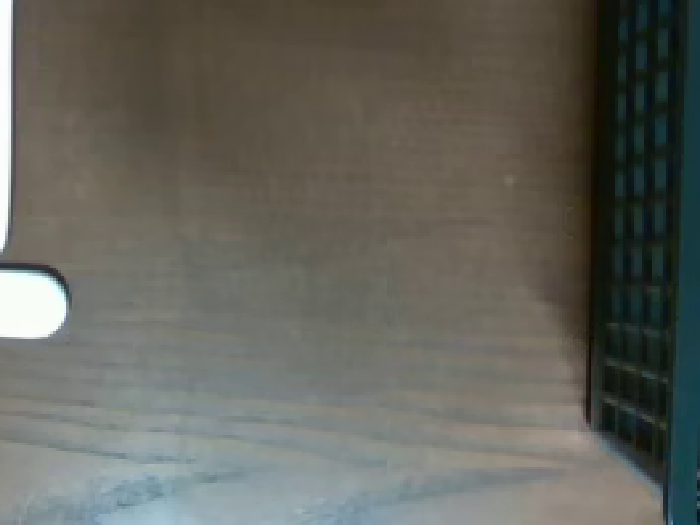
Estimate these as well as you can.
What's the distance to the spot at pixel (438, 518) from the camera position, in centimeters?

30.2 centimeters

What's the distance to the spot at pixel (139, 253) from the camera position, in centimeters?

28.8 centimeters

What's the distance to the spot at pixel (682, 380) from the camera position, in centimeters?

22.2 centimeters

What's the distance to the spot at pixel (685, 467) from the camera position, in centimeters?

22.1 centimeters

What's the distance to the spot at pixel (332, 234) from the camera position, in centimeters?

29.8 centimeters

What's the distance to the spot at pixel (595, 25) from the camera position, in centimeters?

31.2 centimeters

